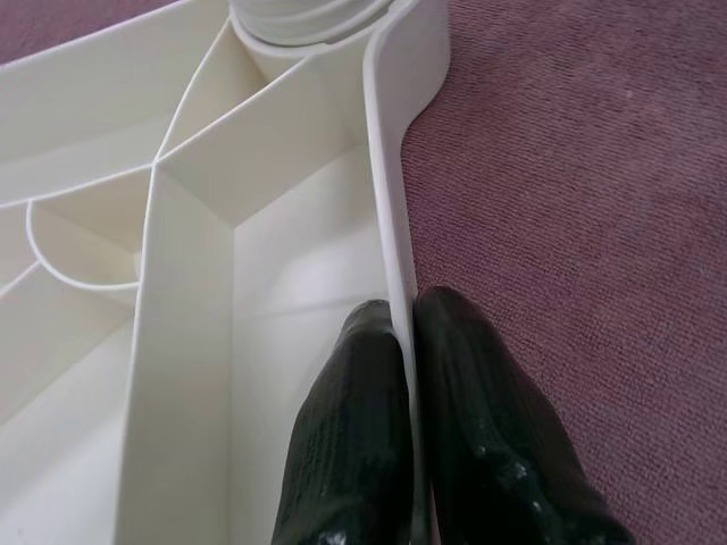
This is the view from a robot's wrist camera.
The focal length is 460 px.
The range from the camera to pixel 306,286 is 134 millimetres.
The depth offset of pixel 457,26 relative to pixel 232,521 is 34 millimetres.
Seen from the camera, pixel 276,411 lies at a depth of 120 millimetres.
Of pixel 191,219 and pixel 624,472, the shallower in depth is pixel 624,472.
The camera's distance to pixel 702,450 comes out to 86 millimetres.
